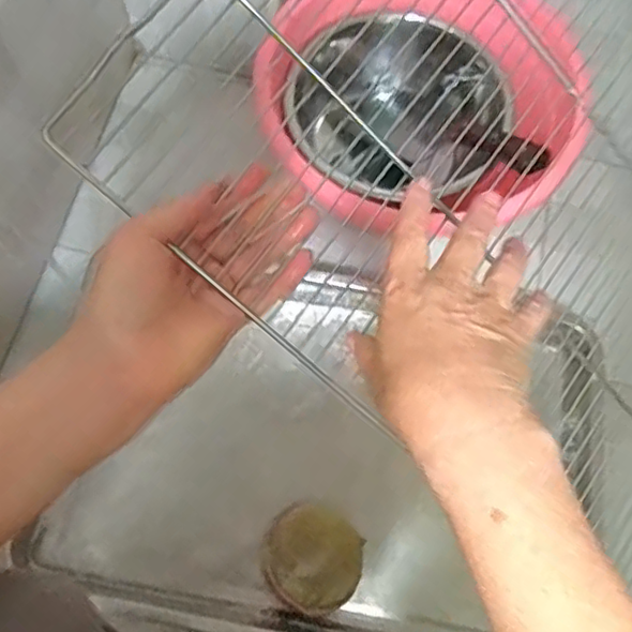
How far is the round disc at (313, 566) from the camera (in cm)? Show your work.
Endpoints: (313, 502), (313, 618)
Physical size ≈ 11.9 cm
Size in the image = 618 − 502 = 116 px
Focal length ≈ 650 px
Depth = focal length × physical size / size in the image = 650 × 11.9 / 116 = 66.7 cm
